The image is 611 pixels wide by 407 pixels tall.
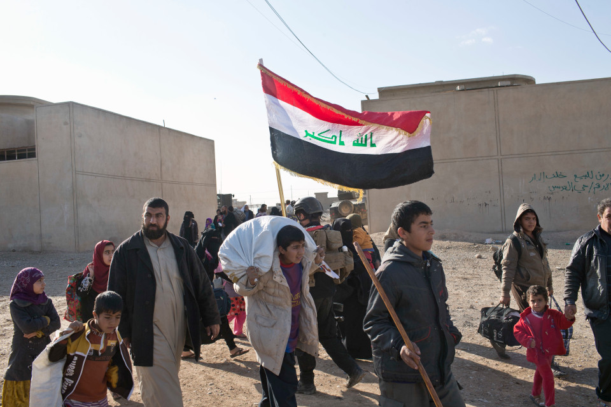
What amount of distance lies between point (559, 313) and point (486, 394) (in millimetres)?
1018

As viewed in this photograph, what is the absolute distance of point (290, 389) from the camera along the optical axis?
3.32 meters

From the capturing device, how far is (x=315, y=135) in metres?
5.92

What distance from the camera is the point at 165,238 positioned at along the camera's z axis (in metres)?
3.66

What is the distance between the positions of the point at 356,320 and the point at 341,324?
28 centimetres

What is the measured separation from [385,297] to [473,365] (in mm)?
3305

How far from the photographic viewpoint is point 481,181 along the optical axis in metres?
17.3

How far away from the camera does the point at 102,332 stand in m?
3.29

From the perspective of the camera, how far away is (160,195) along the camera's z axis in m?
22.7

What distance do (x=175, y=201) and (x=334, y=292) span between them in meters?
20.6

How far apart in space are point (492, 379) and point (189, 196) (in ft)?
72.7

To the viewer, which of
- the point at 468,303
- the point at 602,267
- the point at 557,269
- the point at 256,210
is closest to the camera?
the point at 602,267

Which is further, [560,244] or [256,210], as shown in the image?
[256,210]

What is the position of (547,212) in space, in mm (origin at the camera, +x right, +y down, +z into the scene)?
(8889, 339, 16938)

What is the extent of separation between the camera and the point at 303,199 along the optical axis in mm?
5031

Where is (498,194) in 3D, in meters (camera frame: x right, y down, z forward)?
(7.18, -0.34, 17.20)

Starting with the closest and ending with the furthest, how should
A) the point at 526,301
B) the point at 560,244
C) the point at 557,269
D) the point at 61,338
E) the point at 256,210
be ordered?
1. the point at 61,338
2. the point at 526,301
3. the point at 557,269
4. the point at 560,244
5. the point at 256,210

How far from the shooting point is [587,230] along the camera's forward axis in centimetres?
1616

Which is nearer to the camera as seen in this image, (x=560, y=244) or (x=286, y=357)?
(x=286, y=357)

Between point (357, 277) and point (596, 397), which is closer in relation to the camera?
point (596, 397)

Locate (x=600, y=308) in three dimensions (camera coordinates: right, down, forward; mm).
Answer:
(2425, 866, 3793)

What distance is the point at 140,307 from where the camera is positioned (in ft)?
11.0

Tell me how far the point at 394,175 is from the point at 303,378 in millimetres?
2638
